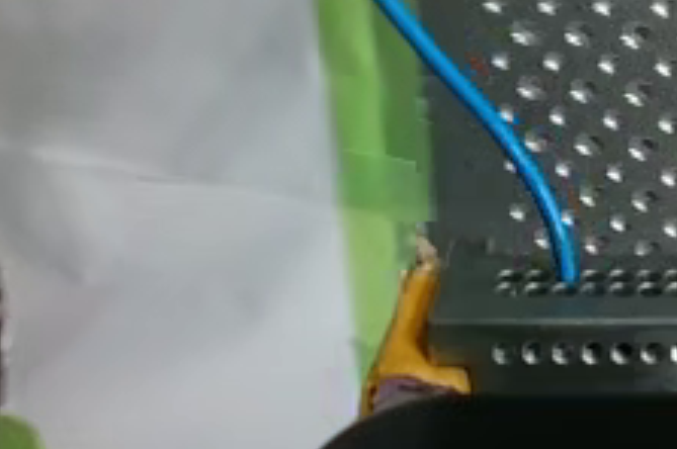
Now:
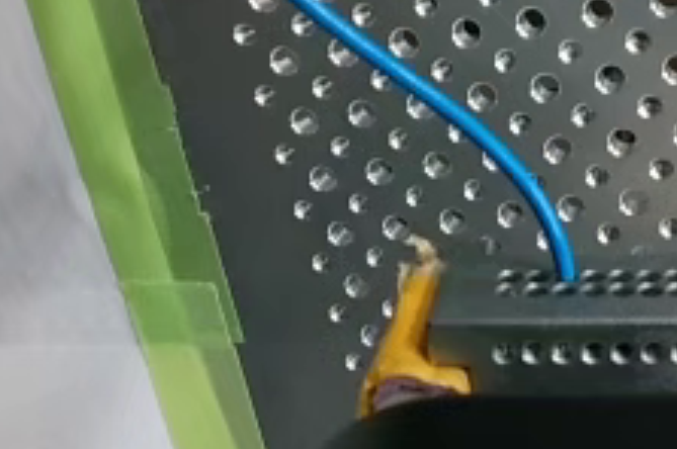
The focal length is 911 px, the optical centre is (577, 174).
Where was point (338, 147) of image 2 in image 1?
[553, 60]
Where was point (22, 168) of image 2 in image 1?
[270, 32]
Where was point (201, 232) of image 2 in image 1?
[416, 116]
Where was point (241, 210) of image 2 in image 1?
[455, 103]
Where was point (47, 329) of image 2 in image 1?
[262, 178]
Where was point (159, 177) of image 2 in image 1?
[389, 61]
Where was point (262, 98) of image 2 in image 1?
[495, 4]
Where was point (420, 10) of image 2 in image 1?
out of view
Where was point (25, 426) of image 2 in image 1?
[225, 259]
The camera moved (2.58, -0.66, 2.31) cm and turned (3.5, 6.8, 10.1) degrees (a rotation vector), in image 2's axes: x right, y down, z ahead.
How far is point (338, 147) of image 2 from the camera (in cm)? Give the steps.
Match in image 1: (553, 60)
Lens distortion: small
Without the rotation = (553, 60) rotated by (-3.5, -6.8, -10.1) degrees = (430, 131)
Parallax in x = 430 - 338 = 92 px
Pixels from centre = 430 - 577 = -147 px
Depth = (focal length × move right - pixels from centre × move ahead) / parallax = (911 × 2.58 - (-147) × 2.31) / 92 = (2350.38 - (-339.57)) / 92 = 2689.95 / 92 = 29.2 cm
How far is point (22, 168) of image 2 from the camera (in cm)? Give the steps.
Match in image 1: (270, 32)
Lens distortion: small
Without the rotation = (270, 32) rotated by (-3.5, -6.8, -10.1) degrees = (130, 151)
Parallax in x = 130 - 22 = 108 px
Pixels from centre = 130 - 577 = -447 px
Depth = (focal length × move right - pixels from centre × move ahead) / parallax = (911 × 2.58 - (-447) × 2.31) / 108 = (2350.38 - (-1032.57)) / 108 = 3382.95 / 108 = 31.3 cm
